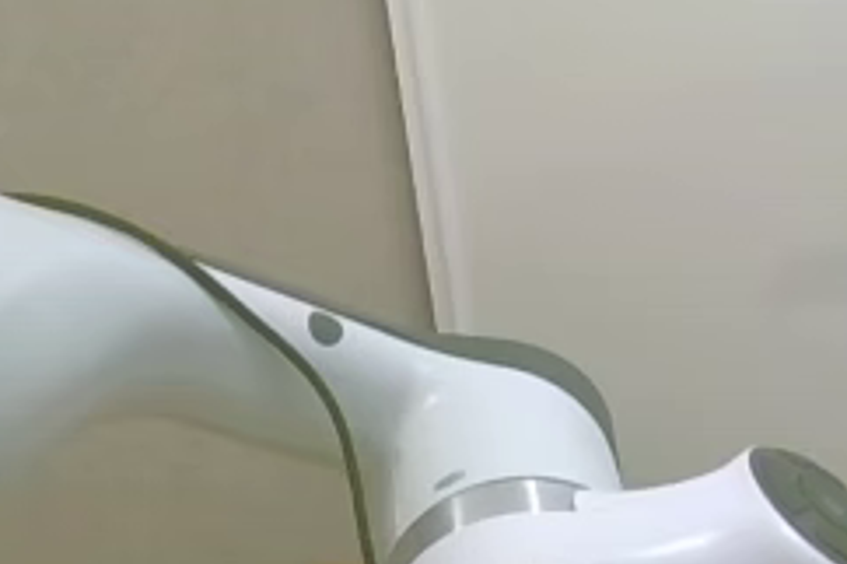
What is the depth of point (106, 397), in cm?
45.5
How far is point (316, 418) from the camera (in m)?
0.517
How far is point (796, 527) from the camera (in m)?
0.453
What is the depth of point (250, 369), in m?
0.494
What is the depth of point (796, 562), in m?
0.450
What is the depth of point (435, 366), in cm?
52.5
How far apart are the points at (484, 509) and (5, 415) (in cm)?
15.5
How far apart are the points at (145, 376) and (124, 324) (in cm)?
4.1
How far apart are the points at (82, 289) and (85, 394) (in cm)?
3.6
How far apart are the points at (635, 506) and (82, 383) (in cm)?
18.1
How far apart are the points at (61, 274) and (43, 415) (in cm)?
4.1
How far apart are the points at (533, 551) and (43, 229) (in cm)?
17.9
